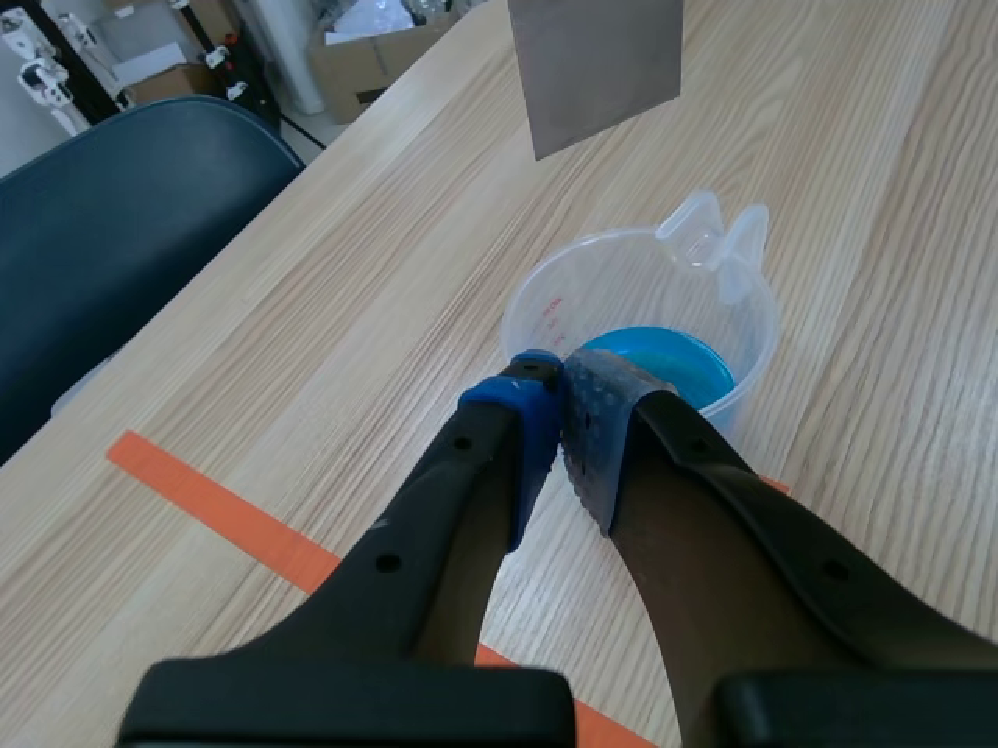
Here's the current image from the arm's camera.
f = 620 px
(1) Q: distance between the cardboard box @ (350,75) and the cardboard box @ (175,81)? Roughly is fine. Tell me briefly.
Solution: 489 mm
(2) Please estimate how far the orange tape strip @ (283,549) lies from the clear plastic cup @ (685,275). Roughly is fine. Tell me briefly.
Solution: Just about 217 mm.
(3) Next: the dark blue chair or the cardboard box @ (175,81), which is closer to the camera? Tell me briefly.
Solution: The dark blue chair is nearer.
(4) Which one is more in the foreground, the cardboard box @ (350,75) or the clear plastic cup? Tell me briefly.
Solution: Closer: the clear plastic cup
